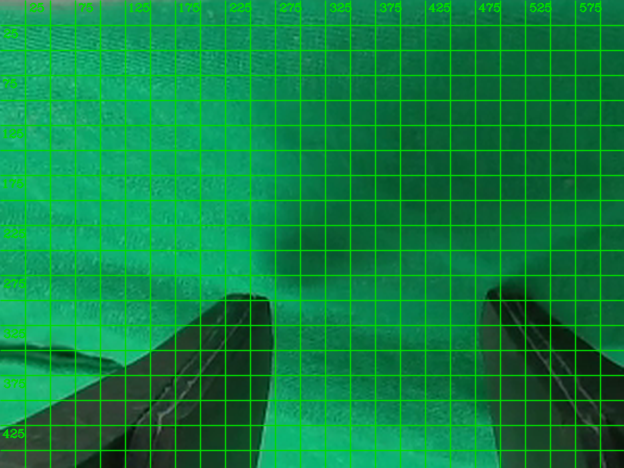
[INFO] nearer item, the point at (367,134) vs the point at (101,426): The point at (101,426).
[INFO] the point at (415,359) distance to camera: 16.1 cm.
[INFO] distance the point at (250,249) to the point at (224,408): 4.5 cm.
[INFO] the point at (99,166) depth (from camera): 14.7 cm.
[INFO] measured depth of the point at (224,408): 11.1 cm.
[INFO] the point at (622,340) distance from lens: 13.7 cm.
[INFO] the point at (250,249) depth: 15.1 cm.
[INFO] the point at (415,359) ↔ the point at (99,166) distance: 7.2 cm.
